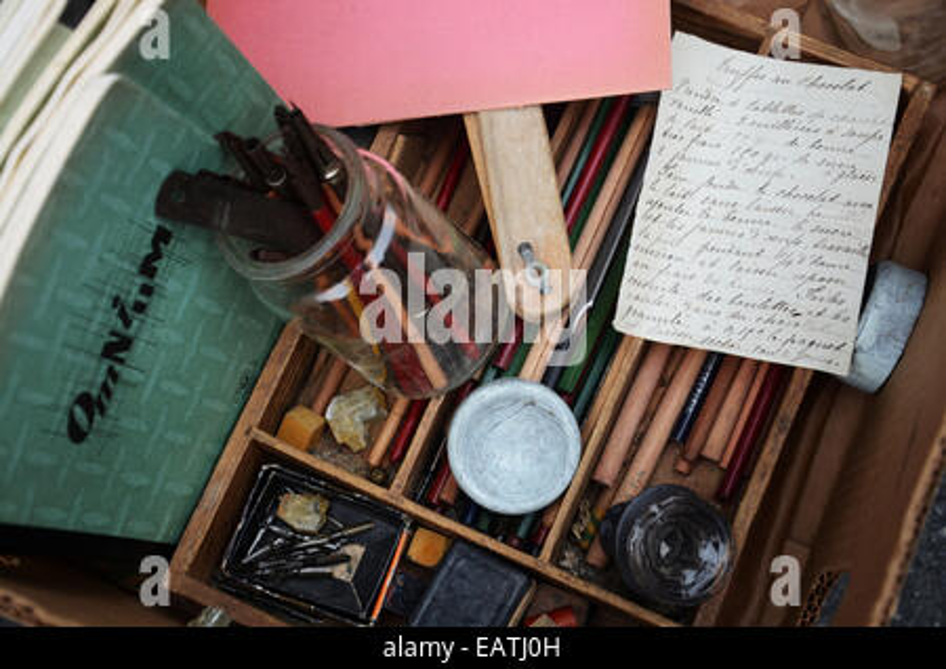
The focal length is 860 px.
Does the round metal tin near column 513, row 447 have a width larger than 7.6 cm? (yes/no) No.
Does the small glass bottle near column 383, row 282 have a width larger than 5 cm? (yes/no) Yes.
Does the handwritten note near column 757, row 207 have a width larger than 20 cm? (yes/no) No.
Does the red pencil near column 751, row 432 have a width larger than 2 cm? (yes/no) No.
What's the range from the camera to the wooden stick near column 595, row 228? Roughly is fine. Roughly 16 in from the viewpoint.
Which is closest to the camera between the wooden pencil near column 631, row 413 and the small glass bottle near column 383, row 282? The small glass bottle is nearer.
